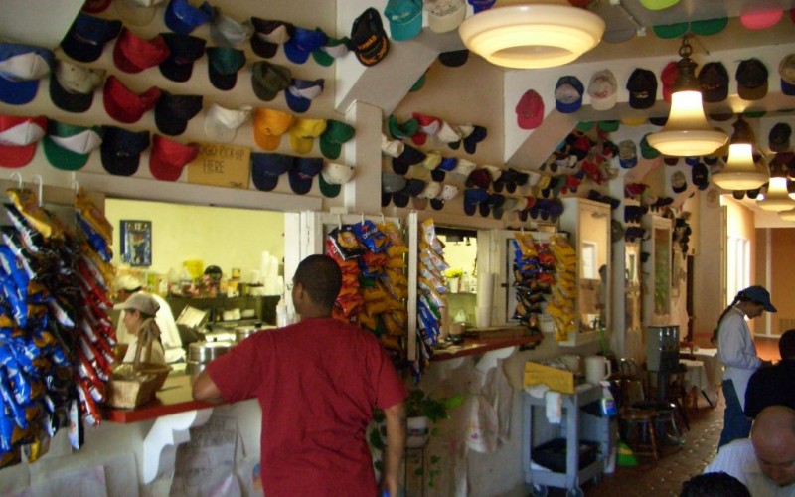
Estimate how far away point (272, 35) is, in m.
3.365
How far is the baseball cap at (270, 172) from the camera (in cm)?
340.0
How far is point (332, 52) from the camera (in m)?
3.666
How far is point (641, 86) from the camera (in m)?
4.809
